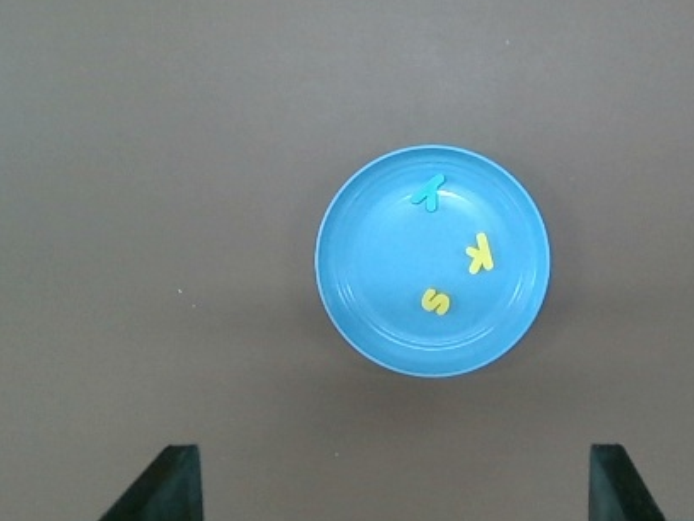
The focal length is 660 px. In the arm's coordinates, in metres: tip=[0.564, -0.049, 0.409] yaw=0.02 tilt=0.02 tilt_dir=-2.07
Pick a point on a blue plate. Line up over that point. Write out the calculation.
Blue plate: pixel (431, 240)
Where the gripper would land: (431, 232)
Error right in the image ≈ 0.000 m
Error up in the image ≈ -0.007 m
Image right, in the arm's axes = (cos(yaw), sin(yaw)) = (cos(0.02), sin(0.02)) = (1.000, 0.020)
Image up, in the arm's axes = (-sin(yaw), cos(yaw)) = (-0.020, 1.000)
Move = error right × image right + error up × image up = 0.000 × (1.000, 0.020) + (-0.007) × (-0.020, 1.000) = (0.000, -0.007) m
Target = tip + move = (0.564, -0.049) + (0.000, -0.007) = (0.564, -0.056) m
Length of the move = √(0.000² + (-0.007)²) = 0.007 m
Lined up already (within 0.02 m)? 0.007 < 0.02, so yes
